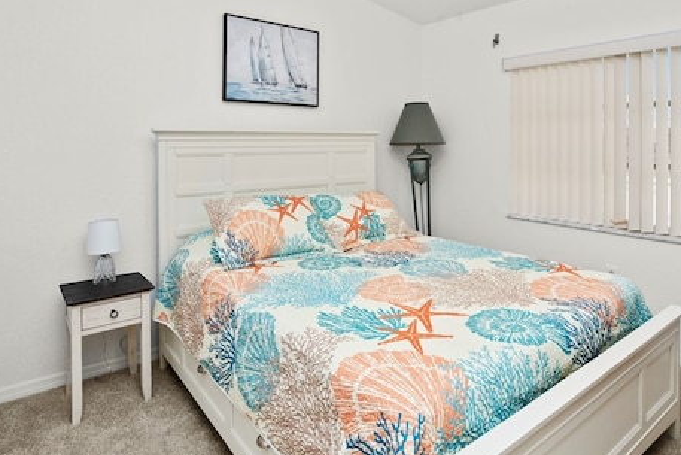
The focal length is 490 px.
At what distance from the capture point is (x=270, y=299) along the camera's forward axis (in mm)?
2022

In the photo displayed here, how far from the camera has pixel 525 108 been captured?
11.4 ft

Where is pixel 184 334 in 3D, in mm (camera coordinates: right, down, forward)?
(-758, 522, 2500)

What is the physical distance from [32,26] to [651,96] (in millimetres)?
3451

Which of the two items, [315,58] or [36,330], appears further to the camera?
[315,58]

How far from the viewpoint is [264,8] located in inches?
130

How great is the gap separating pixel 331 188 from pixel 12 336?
6.74 ft

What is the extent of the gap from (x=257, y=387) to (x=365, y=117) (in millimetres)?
2635

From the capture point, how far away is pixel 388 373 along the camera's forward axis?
4.54ft

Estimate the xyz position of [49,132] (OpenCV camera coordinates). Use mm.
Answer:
(-1510, -503, 2676)

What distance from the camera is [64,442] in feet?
7.63

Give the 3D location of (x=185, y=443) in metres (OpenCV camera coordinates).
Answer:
(-0.68, 0.95, 2.27)

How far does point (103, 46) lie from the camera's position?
2.77m

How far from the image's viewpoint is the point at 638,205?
2965 millimetres

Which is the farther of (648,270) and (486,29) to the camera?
(486,29)

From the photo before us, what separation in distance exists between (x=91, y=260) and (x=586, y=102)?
319 centimetres

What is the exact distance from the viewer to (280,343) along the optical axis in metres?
1.70

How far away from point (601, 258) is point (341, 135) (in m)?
1.99

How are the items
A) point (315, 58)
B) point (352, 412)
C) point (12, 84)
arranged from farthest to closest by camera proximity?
point (315, 58)
point (12, 84)
point (352, 412)

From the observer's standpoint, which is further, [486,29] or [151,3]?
[486,29]

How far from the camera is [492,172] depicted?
3792mm

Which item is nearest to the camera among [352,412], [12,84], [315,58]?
[352,412]

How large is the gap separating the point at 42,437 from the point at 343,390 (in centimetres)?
174
